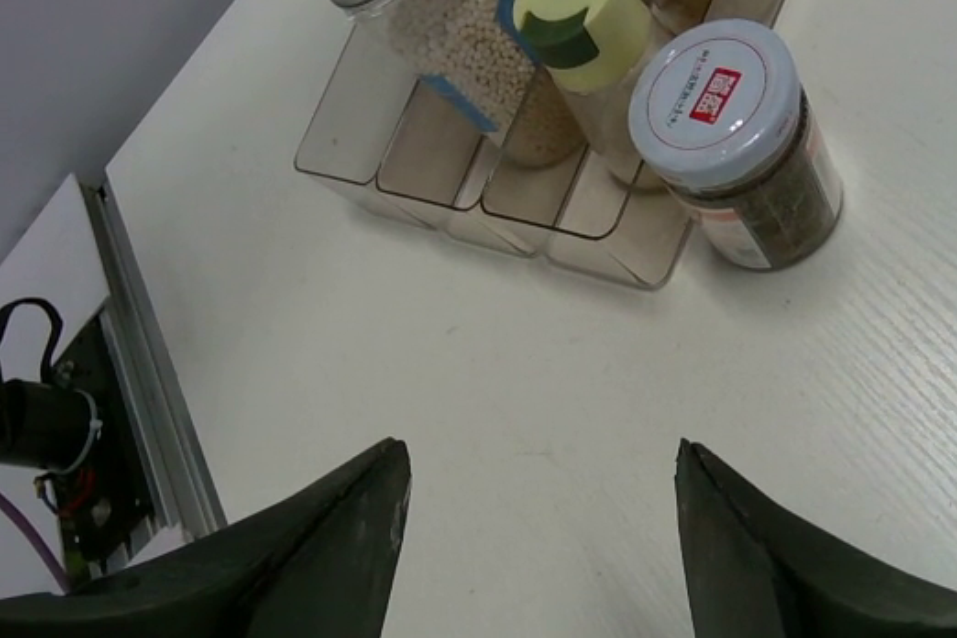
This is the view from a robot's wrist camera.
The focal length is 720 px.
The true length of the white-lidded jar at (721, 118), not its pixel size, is 11cm.
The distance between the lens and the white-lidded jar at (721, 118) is 25cm.
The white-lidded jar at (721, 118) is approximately 6cm in width.
